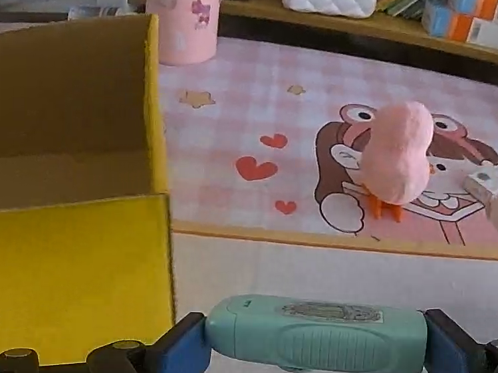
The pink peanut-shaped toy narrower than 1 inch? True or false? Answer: False.
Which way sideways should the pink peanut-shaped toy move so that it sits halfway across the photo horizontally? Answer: Left.
